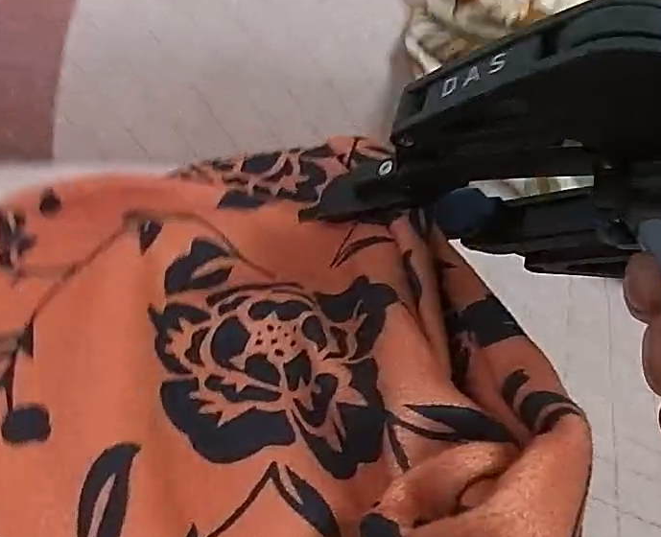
**Of the surface at (578,464) and the surface at (638,430), which has the smaller depth? Answer in JSON.**
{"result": "surface at (578,464)"}

**Estimate the true distance between the surface at (578,464) and the surface at (249,88). Use metres. Answer in JSON.**
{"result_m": 0.466}

**Which of the two, the surface at (430,268) or the surface at (224,37), is further from the camera? Answer in JSON.**
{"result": "surface at (224,37)"}

